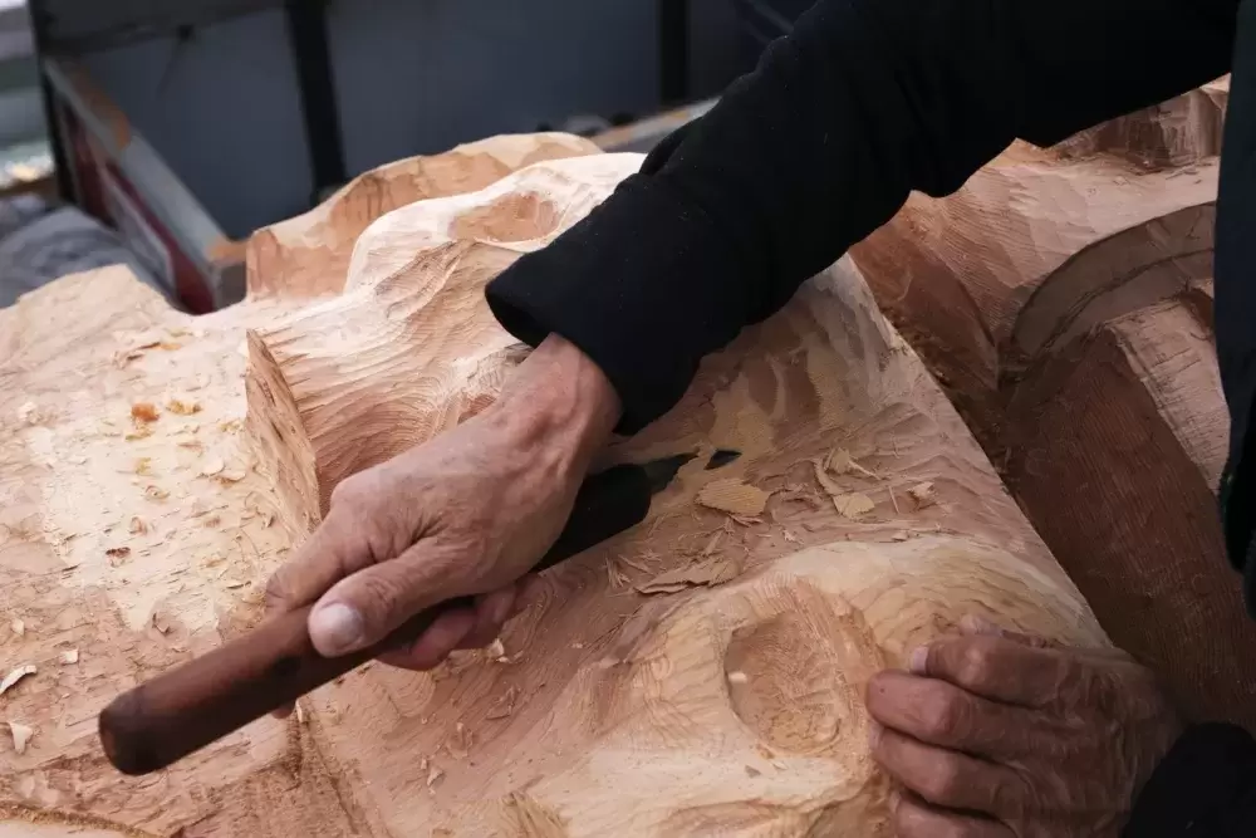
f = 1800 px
longest side of the wood shaving at pixel <692, 577>: 55 mm
more remote of the carving tool at pixel <295, 660> and the wood shaving at pixel <692, 577>: the wood shaving
the carving tool at pixel <295, 660> est. width: 32 mm
